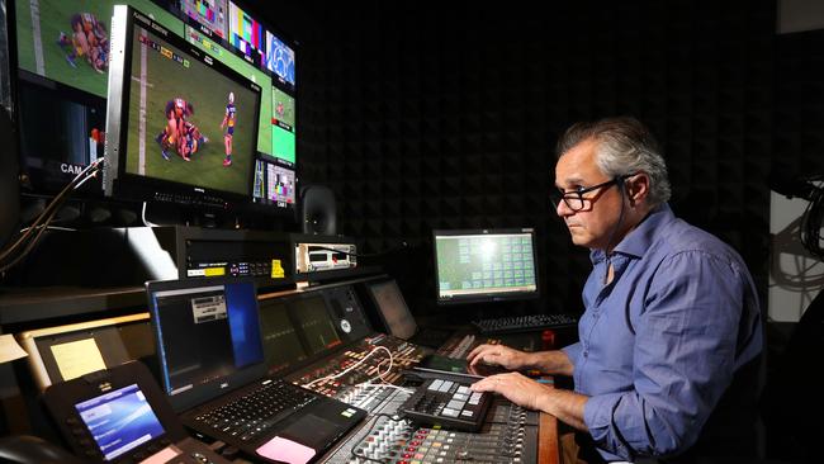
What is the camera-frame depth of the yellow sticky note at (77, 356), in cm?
85.3
